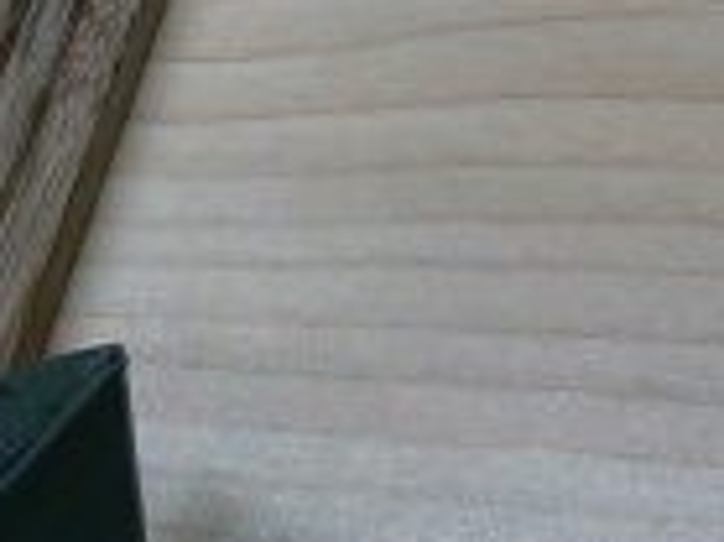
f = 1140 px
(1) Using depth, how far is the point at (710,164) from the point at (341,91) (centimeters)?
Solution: 4.2
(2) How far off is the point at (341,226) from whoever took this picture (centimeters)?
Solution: 12.1
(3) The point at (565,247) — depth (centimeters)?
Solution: 11.6
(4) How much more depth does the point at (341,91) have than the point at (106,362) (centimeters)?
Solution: 4.4
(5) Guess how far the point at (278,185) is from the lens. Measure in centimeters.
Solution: 12.4
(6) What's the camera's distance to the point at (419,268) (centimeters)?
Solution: 11.7
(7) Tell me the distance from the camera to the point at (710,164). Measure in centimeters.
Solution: 11.9
